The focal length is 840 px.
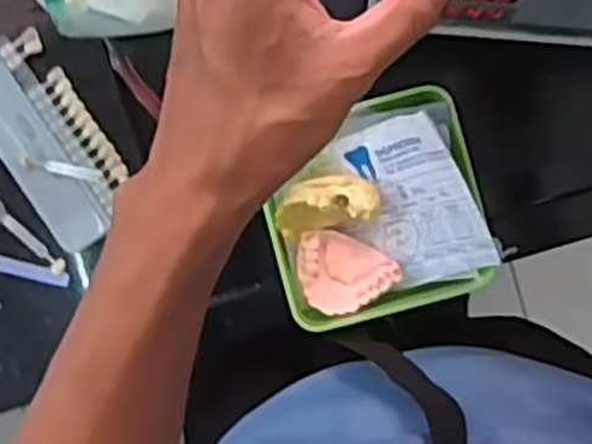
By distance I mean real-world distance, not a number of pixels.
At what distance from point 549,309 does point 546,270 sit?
0.232 ft

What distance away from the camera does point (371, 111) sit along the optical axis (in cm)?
53.3

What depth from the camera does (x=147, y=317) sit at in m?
0.303

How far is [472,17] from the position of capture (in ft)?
1.762

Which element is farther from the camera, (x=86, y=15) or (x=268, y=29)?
(x=86, y=15)

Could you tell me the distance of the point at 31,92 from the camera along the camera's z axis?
0.560 m

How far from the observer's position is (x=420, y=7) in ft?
0.959

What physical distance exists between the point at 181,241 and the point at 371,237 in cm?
27.9

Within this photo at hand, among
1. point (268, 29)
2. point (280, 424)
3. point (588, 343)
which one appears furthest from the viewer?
point (588, 343)

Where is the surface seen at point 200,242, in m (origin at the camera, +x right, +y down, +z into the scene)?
(-0.034, 0.007, 0.299)

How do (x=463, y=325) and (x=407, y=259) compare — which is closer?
(x=407, y=259)

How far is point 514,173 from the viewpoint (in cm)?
86.5

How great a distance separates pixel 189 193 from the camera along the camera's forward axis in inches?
11.61

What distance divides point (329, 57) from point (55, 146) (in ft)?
1.042

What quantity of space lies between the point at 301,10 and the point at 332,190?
264 millimetres

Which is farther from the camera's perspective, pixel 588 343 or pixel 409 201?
pixel 588 343

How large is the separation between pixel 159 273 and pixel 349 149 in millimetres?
267

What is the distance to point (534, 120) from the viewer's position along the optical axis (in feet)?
2.746

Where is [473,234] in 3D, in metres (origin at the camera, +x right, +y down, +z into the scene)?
(0.108, 0.007, 0.521)

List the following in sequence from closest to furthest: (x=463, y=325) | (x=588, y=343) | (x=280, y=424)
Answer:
1. (x=280, y=424)
2. (x=463, y=325)
3. (x=588, y=343)

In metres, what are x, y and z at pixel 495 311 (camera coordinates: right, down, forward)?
(0.308, 0.138, 1.320)

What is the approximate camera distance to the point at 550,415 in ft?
1.449

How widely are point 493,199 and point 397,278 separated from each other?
0.360m
